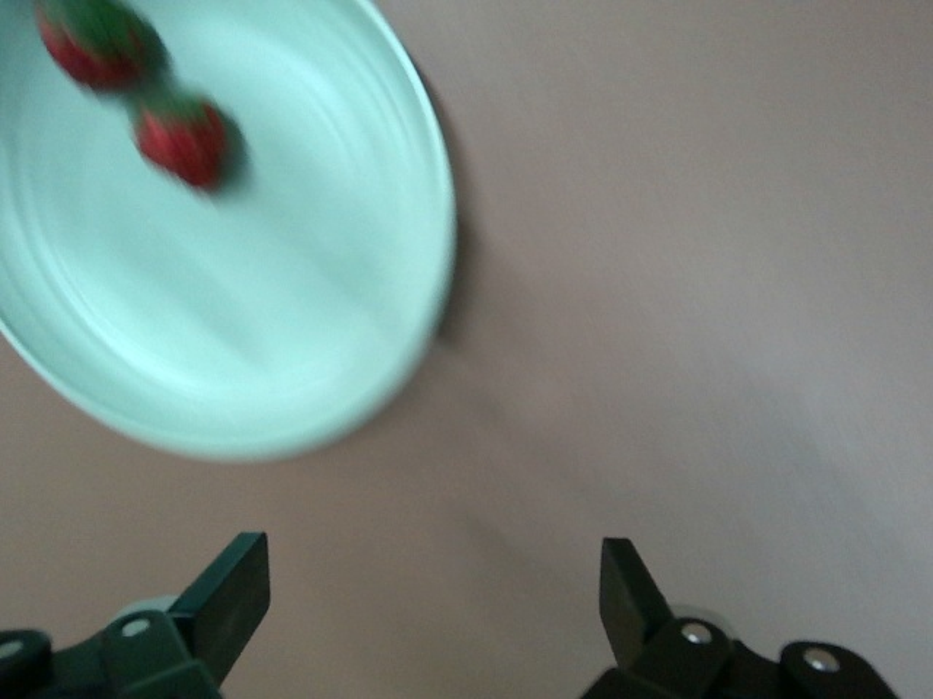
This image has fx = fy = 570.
* **Image-frame vertical shift to point the jaws at the pale mint-green plate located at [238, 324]:** Up
* **claw alignment to the bumpy red strawberry located at [95, 37]:** 0.126 meters to the left, then 0.174 meters up
* **sideways offset of the pale mint-green plate from fingertips:** 0.090 meters to the left
